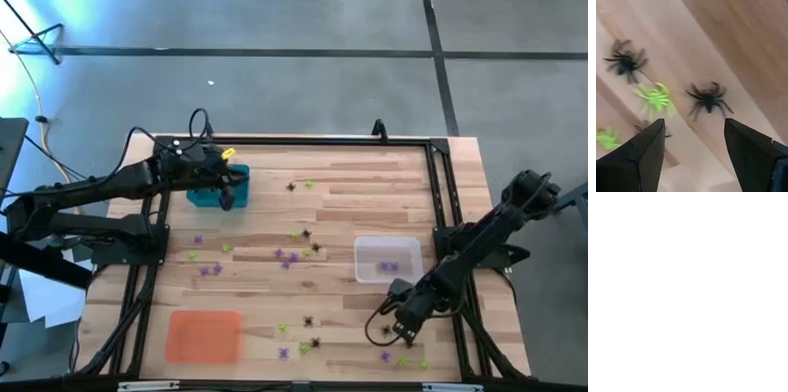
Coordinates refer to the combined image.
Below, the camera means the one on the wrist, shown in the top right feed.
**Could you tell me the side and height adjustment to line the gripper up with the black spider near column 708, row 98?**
Right: 0.009 m, up: 0.010 m.

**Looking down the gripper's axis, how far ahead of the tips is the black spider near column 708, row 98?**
0.020 m.

